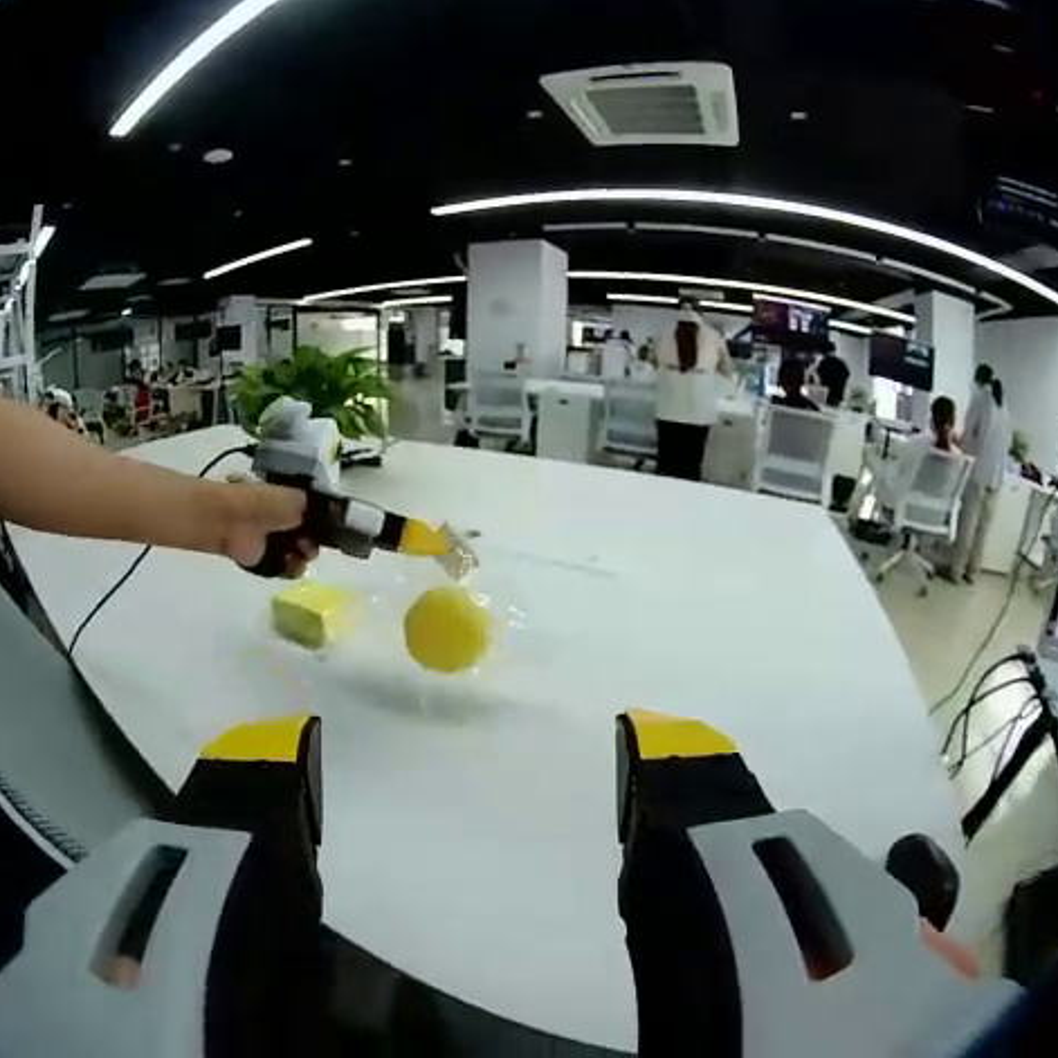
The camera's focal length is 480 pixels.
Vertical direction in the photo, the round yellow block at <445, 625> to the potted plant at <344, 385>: up.
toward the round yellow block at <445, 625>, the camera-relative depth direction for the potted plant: closer
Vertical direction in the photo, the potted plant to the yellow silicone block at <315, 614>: down.
